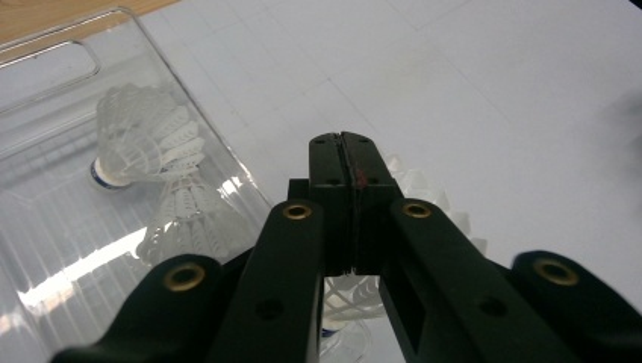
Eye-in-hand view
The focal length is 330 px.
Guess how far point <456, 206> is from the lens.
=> 0.275 m
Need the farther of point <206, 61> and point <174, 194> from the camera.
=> Point <206, 61>
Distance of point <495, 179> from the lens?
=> 0.290 m
